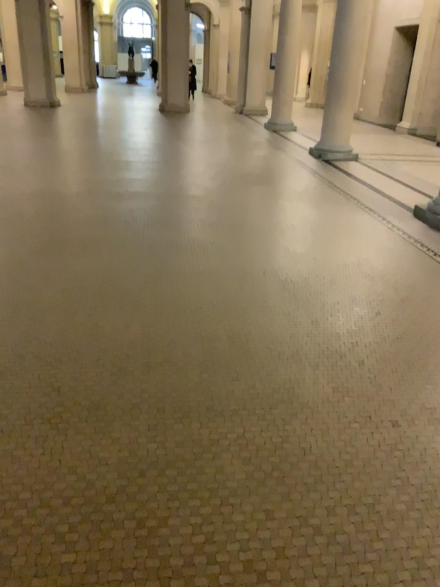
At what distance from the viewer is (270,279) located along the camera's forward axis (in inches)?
153

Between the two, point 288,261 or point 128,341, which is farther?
point 288,261

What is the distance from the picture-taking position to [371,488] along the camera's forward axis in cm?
195

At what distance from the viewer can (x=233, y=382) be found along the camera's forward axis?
2572 mm

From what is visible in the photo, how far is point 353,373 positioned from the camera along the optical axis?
2.70 meters

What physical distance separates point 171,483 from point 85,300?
1775 mm

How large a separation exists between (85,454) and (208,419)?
0.58 meters

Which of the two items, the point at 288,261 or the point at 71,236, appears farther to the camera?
the point at 71,236

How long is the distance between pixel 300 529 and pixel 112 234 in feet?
11.4

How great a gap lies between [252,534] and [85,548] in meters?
0.58

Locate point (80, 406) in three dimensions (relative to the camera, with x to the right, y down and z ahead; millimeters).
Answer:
(-668, 571, 2338)

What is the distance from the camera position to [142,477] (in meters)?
1.95

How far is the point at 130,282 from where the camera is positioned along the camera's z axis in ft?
12.2

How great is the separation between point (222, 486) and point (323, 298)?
1967 mm

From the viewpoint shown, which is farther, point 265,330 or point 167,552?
point 265,330

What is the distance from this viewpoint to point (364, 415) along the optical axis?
7.79 feet

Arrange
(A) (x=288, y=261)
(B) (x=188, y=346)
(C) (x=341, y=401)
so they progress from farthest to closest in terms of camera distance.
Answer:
(A) (x=288, y=261) → (B) (x=188, y=346) → (C) (x=341, y=401)

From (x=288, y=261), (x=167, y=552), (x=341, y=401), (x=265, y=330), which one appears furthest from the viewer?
(x=288, y=261)

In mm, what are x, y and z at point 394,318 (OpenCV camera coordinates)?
(1198, 216, 3328)

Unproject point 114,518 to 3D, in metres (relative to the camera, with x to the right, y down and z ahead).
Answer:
(-0.38, 0.84, 1.77)

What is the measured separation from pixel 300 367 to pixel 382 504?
3.16 feet

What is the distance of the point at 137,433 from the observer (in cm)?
218

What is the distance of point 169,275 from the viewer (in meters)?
3.87
